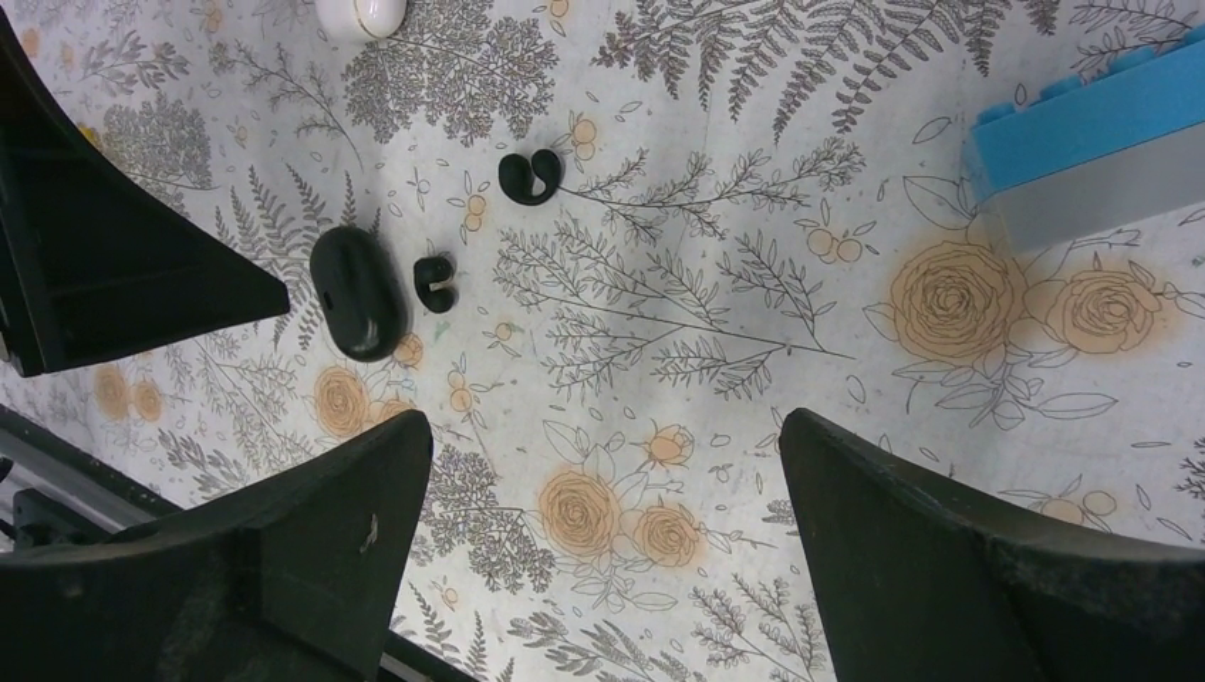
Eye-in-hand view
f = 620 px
Looking at the black oval charging case, how wide is it?
(1) 3.7cm (2) 6.1cm
=> (1)
Give an estimate of the overall length of the black oval charging case.
(1) 6.5cm (2) 13.9cm
=> (1)
Which is closer to where the photo was taken from, the black oval charging case or the floral cloth?
(1) the floral cloth (2) the black oval charging case
=> (1)
